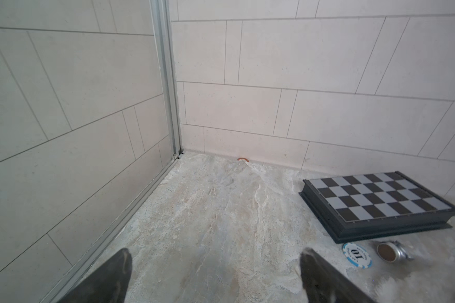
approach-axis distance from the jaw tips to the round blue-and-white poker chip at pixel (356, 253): 129 mm
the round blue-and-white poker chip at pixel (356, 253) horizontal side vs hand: Right
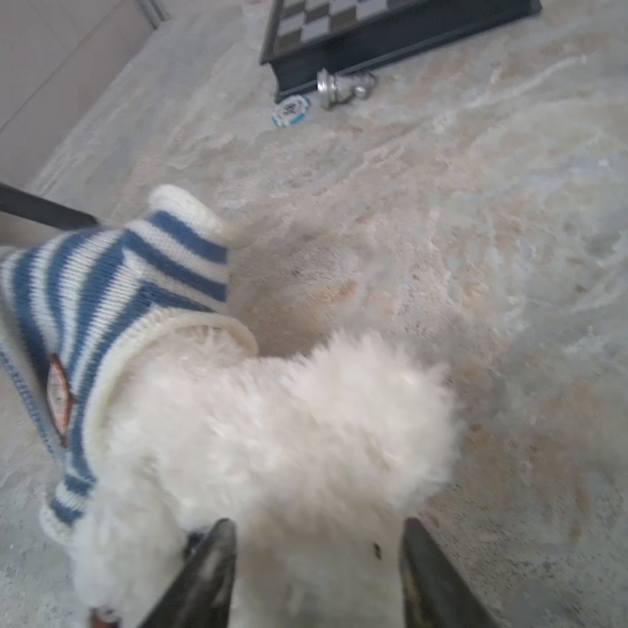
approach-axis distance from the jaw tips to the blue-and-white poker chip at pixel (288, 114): 356 mm
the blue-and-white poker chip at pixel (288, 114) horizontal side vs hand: Left
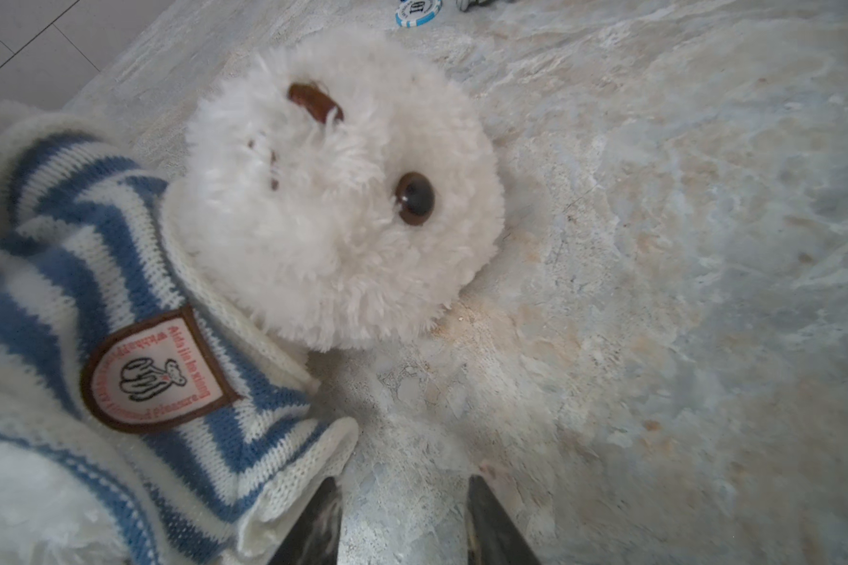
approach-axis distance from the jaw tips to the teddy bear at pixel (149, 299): 29 mm
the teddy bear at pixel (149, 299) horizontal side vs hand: Left
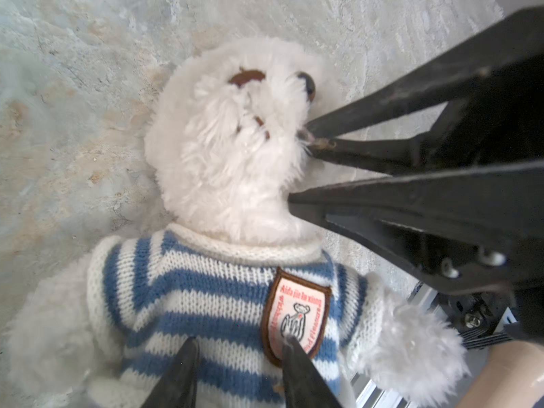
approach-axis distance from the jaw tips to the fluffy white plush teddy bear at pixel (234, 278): 16 mm
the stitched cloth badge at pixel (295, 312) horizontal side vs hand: Right
